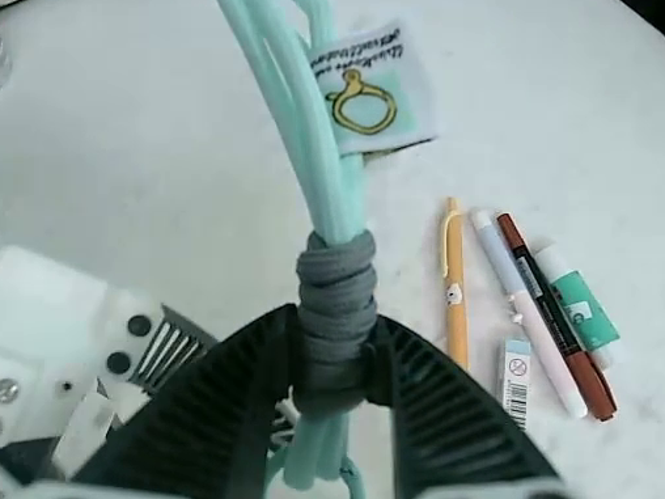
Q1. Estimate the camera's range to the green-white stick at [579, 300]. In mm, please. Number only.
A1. 363

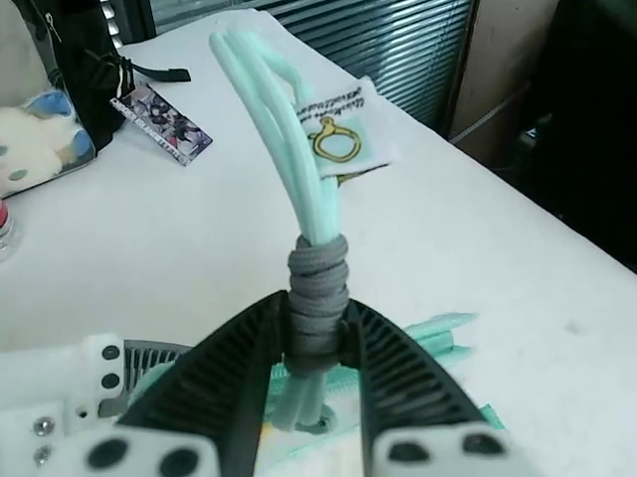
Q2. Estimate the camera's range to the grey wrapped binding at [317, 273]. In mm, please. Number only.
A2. 123

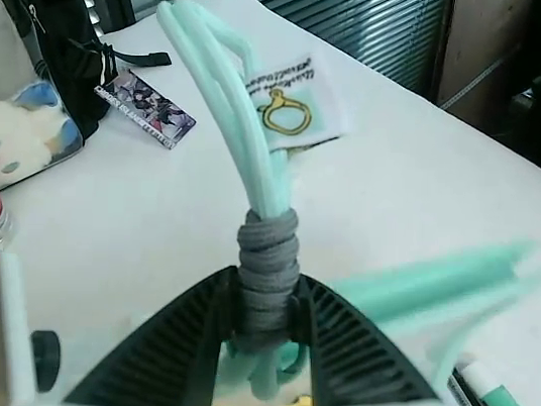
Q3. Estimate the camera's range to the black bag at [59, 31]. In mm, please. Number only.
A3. 423

